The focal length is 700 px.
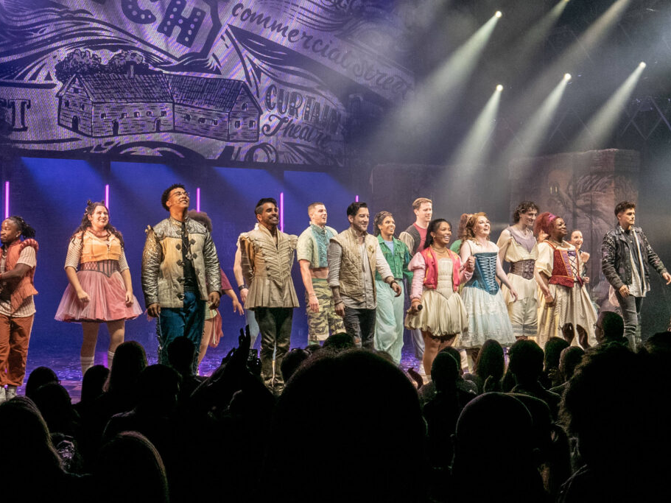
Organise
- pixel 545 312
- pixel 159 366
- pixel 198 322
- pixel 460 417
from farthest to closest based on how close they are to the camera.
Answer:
1. pixel 545 312
2. pixel 198 322
3. pixel 159 366
4. pixel 460 417

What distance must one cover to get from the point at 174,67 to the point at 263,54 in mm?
1291

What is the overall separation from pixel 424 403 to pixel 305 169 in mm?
7502

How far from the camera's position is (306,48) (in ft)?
32.6

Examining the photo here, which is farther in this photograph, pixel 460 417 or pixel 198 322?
pixel 198 322

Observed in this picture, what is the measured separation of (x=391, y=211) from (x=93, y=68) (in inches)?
188

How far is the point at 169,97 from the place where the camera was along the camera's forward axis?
902cm

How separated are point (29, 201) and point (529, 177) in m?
7.57

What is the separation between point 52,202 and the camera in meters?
9.85

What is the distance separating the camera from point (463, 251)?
22.6 ft

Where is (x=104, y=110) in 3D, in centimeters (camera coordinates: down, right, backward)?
(-178, -290, -869)

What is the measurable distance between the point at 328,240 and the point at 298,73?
3506mm

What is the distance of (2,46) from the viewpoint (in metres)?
8.15

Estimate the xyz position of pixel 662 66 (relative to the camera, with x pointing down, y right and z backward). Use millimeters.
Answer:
(-2728, 4823, -10407)

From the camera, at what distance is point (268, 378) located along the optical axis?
6292mm

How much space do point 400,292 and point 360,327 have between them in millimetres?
516

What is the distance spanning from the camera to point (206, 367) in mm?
7667

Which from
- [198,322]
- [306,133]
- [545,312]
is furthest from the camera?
[306,133]

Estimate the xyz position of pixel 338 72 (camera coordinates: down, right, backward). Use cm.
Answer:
(-261, 4, -1017)

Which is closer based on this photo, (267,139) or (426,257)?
(426,257)

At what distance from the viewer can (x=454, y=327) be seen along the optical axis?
6477mm

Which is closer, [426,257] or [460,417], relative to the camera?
[460,417]

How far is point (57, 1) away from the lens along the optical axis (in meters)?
8.46
